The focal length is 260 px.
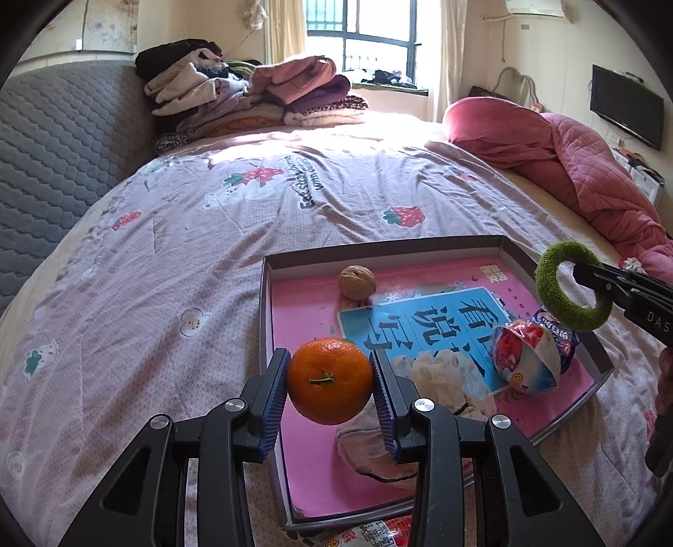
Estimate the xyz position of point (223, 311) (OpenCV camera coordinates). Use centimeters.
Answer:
(-10.2, 2.1, 22.8)

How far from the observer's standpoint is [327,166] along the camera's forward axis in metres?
0.488

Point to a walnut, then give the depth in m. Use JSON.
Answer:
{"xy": [356, 280], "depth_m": 0.228}

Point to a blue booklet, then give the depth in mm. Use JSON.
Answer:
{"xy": [420, 319], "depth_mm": 222}

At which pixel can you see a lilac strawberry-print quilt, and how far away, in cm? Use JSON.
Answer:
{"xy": [168, 274], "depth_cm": 26.1}

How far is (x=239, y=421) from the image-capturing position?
0.234 ft

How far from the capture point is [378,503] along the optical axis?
0.113 m

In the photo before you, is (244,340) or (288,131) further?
(288,131)

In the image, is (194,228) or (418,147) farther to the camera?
(418,147)

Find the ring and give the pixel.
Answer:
[574, 290]

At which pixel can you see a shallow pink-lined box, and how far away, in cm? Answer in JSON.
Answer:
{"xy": [378, 248], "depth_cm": 26.7}

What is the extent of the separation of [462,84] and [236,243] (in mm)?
3224

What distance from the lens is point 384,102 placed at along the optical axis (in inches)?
87.06

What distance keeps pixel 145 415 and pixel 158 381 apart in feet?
0.103

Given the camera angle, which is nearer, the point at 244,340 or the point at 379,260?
the point at 244,340

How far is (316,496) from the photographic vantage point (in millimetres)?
117

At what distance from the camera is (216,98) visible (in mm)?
793

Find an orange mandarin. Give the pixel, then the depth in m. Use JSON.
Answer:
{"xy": [329, 380], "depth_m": 0.096}

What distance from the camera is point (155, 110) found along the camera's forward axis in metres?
0.718

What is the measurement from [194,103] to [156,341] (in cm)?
107.0

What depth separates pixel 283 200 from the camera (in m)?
0.378

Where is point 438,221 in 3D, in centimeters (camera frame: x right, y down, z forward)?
(15.9, -10.1, 36.0)

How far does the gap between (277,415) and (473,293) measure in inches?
9.39
